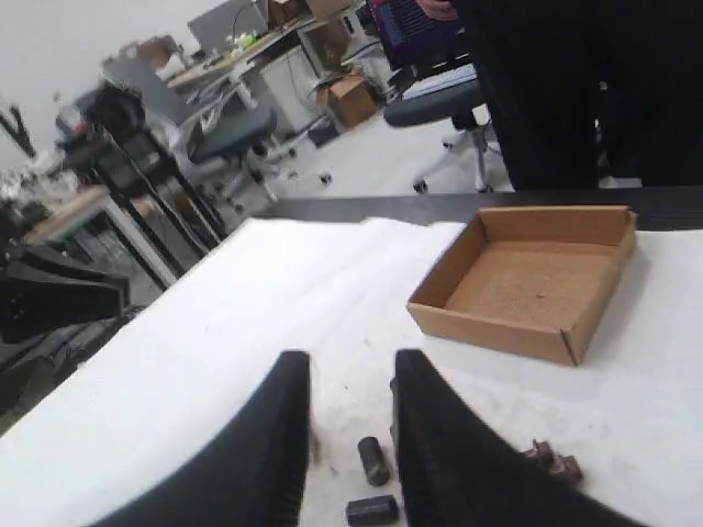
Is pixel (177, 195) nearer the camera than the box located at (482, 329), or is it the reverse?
the box located at (482, 329)
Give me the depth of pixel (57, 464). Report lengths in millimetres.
629 mm
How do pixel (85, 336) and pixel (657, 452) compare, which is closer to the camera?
pixel (657, 452)
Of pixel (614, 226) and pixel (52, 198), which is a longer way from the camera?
pixel (52, 198)
